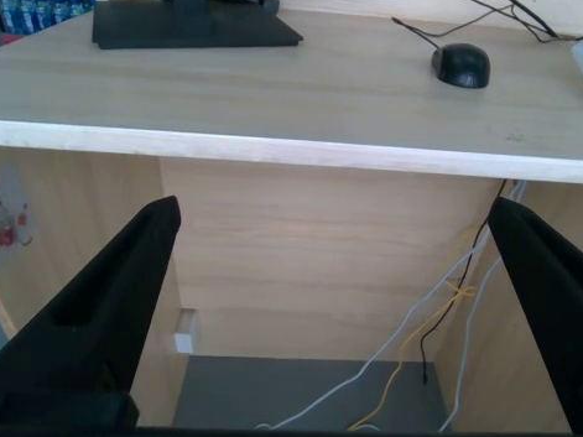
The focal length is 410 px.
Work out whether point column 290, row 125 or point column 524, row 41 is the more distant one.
point column 524, row 41

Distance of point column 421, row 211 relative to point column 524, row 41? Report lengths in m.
0.391

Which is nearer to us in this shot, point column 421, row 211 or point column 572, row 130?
point column 572, row 130

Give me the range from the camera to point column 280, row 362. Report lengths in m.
1.186

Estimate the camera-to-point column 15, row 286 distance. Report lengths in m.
0.474

